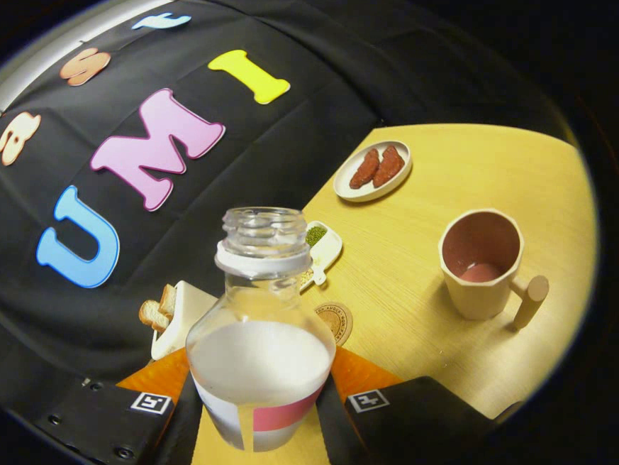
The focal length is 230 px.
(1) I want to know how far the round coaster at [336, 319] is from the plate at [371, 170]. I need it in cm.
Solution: Just about 38.6 cm.
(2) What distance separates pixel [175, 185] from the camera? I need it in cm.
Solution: Its depth is about 56.4 cm.
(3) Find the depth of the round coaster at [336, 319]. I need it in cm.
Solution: It's roughly 31.5 cm from the lens.
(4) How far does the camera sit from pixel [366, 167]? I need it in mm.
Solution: Pixel [366, 167] sits about 542 mm away.
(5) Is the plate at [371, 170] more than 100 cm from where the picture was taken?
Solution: Nope
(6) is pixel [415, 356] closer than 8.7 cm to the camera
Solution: Nope
